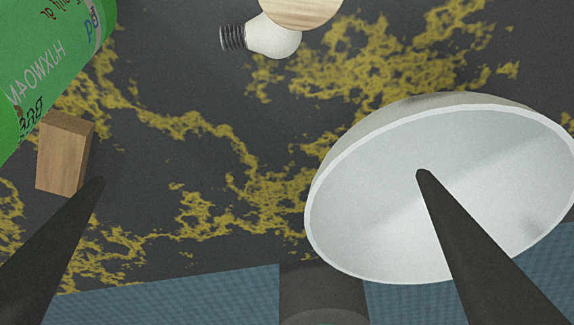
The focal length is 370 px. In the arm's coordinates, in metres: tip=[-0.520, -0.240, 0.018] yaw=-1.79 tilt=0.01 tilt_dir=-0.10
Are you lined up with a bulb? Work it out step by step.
Bulb: pixel (260, 37)
Going straight down, the gripper lands at: (267, 54)
Gap right in the image ~ -0.001 m
Gap up in the image ~ 0.018 m
Image right, in the arm's axes = (cos(yaw), sin(yaw)) = (cos(-1.79), sin(-1.79)) = (-0.217, -0.976)
Image up, in the arm's axes = (-sin(yaw), cos(yaw)) = (0.976, -0.217)
Move = gap right * image right + gap up * image up = -0.001 * (-0.217, -0.976) + 0.018 * (0.976, -0.217) = (0.018, -0.003) m
Target = tip + move = (-0.520, -0.240) + (0.018, -0.003) = (-0.502, -0.243) m
Length of the move = sqrt(0.018**2 + (-0.003)**2) = 0.018 m
Lined up (within 0.02 m)? 0.018 < 0.02, so yes
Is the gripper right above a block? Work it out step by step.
Block: pixel (63, 152)
Going straight down, the gripper lands at: (267, 54)
Gap right in the image ~ -0.121 m
Gap up in the image ~ -0.051 m
Image right, in the arm's axes = (cos(yaw), sin(yaw)) = (cos(-1.79), sin(-1.79)) = (-0.217, -0.976)
Image up, in the arm's axes = (-sin(yaw), cos(yaw)) = (0.976, -0.217)
Move = gap right * image right + gap up * image up = -0.121 * (-0.217, -0.976) + (-0.051) * (0.976, -0.217) = (-0.024, 0.129) m
Target = tip + move = (-0.520, -0.240) + (-0.024, 0.129) = (-0.544, -0.111) m
Length of the move = sqrt((-0.024)**2 + 0.129**2) = 0.131 m
Lined up (within 0.02 m)? 0.131 >= 0.02, so no
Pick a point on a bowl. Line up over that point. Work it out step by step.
Bowl: pixel (466, 157)
Going straight down, the gripper lands at: (267, 54)
Gap right in the image ~ 0.121 m
Gap up in the image ~ -0.069 m
Image right, in the arm's axes = (cos(yaw), sin(yaw)) = (cos(-1.79), sin(-1.79)) = (-0.217, -0.976)
Image up, in the arm's axes = (-sin(yaw), cos(yaw)) = (0.976, -0.217)
Move = gap right * image right + gap up * image up = 0.121 * (-0.217, -0.976) + (-0.069) * (0.976, -0.217) = (-0.094, -0.103) m
Target = tip + move = (-0.520, -0.240) + (-0.094, -0.103) = (-0.614, -0.343) m
Length of the move = sqrt((-0.094)**2 + (-0.103)**2) = 0.139 m
Lined up before moving (within 0.02 m)? 0.139 >= 0.02, so no
